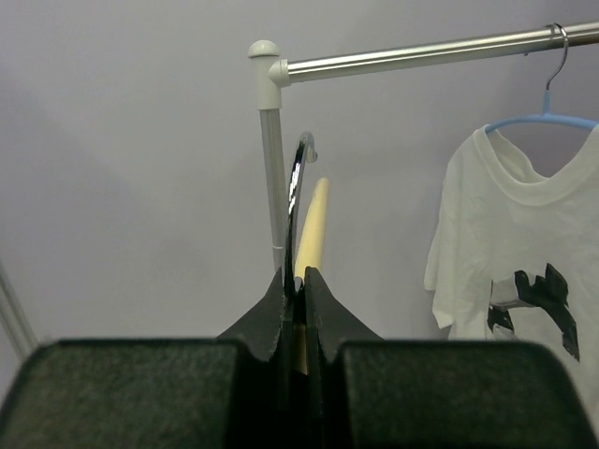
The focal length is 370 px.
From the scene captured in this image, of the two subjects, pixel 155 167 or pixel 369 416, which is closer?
pixel 369 416

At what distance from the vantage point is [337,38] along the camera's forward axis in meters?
0.552

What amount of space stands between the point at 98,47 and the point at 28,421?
0.697 metres

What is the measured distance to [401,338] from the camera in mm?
720

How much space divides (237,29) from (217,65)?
0.062 metres

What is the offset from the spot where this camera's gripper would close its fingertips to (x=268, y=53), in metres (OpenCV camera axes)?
(-0.031, -0.182, 0.189)

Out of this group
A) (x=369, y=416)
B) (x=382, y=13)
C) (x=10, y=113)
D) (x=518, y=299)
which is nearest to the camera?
(x=369, y=416)

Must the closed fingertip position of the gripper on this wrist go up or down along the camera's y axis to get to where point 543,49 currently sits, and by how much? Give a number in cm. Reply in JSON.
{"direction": "up", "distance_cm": 18.4}

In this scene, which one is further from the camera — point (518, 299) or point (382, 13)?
point (382, 13)

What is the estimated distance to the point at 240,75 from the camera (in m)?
0.578

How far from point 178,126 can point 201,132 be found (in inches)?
1.60

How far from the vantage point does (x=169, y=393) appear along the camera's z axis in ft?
0.102

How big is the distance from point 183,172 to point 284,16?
298 mm

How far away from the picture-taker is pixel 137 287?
2.363 ft

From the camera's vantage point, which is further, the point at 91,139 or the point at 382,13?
the point at 91,139

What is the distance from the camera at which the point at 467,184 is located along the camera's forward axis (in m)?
0.504

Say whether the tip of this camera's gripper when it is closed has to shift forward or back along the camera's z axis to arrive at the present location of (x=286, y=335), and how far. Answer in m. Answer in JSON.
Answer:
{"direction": "back", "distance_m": 0.066}

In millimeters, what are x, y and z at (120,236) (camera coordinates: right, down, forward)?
(-344, 14, 686)

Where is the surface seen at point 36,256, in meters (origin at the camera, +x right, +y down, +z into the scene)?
(-0.525, 0.056, 0.714)

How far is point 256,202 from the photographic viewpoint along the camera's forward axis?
64.4cm

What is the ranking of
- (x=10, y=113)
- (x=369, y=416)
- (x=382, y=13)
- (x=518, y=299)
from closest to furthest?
(x=369, y=416)
(x=518, y=299)
(x=382, y=13)
(x=10, y=113)

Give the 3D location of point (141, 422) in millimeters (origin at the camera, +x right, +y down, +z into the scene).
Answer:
(-13, 16, 30)

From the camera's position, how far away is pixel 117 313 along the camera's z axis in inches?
29.33

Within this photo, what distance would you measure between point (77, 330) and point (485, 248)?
0.799m

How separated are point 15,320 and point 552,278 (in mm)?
947

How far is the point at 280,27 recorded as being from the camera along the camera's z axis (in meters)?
0.552

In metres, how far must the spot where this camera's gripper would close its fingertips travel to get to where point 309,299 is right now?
0.044
